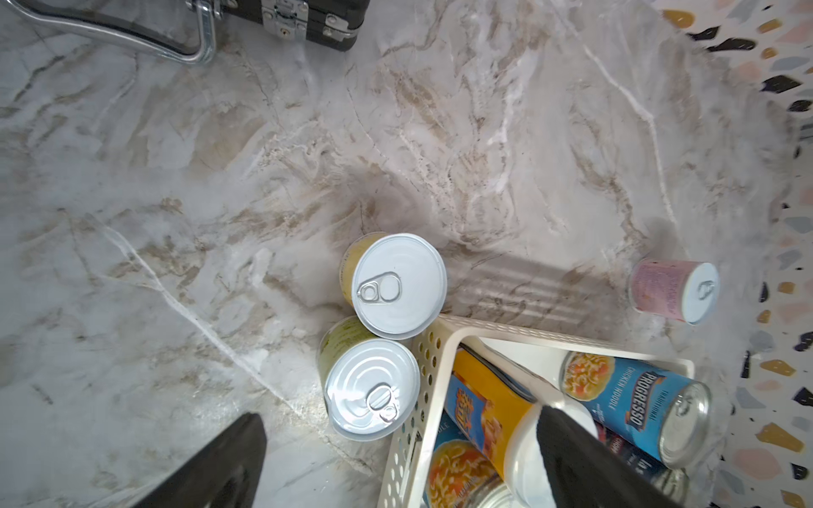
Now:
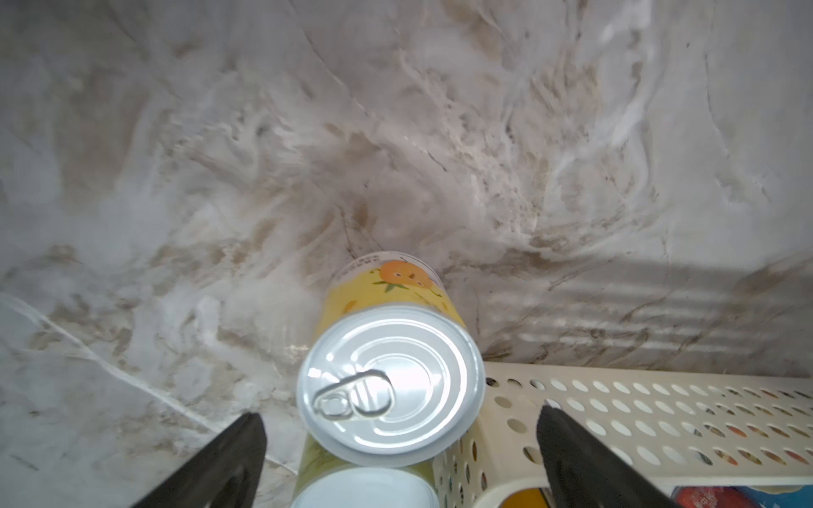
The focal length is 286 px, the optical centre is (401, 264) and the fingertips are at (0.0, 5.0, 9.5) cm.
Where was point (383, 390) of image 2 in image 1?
[396, 286]
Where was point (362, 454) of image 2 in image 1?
[379, 329]
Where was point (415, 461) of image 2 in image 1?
[409, 335]
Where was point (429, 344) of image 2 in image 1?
[420, 261]
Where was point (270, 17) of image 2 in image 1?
[340, 101]
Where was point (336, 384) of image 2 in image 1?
[372, 278]
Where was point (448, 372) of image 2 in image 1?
[428, 279]
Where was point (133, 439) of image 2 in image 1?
[163, 370]
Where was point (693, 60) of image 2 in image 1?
[526, 160]
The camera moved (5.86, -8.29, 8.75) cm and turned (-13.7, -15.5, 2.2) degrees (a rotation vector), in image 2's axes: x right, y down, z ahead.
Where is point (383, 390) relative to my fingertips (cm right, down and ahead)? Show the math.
In image 1: (396, 286)
Lens distortion: small
Without the rotation = (396, 286) rotated by (13.7, 15.5, -2.2) degrees = (475, 215)
Shift in y = 215 - 390 = -175 px
Pixels from centre = 215 - 264 = -49 px
Depth = (focal length * move down - pixels from centre * move ahead) / shift = (286 * (-8.29) - (-49) * 8.75) / (-175) = (-2370.94 - (-428.75)) / (-175) = -1942.19 / (-175) = 11.1 cm
Right of the camera ≈ -0.7 cm
Down from the camera ≈ 4.6 cm
From the fingertips = (right, down, depth) - fingertips = (-0.7, 4.6, 11.1) - (0.0, 5.0, 9.5) = (-0.7, -0.4, 1.6) cm
Between the fingers? no
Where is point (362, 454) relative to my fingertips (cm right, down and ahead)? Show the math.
In image 1: (379, 329)
Lens distortion: small
Without the rotation = (379, 329) rotated by (13.7, 15.5, -2.2) degrees = (458, 259)
Shift in y = 259 - 454 = -195 px
Pixels from centre = 259 - 264 = -5 px
Depth = (focal length * move down - pixels from centre * move ahead) / shift = (286 * (-8.29) - (-5) * 8.75) / (-195) = (-2370.94 - (-43.75)) / (-195) = -2327.19 / (-195) = 11.9 cm
Right of the camera ≈ -1.6 cm
Down from the camera ≈ 7.4 cm
From the fingertips = (right, down, depth) - fingertips = (-1.6, 7.4, 11.9) - (0.0, 5.0, 9.5) = (-1.6, 2.4, 2.4) cm
Between the fingers? no
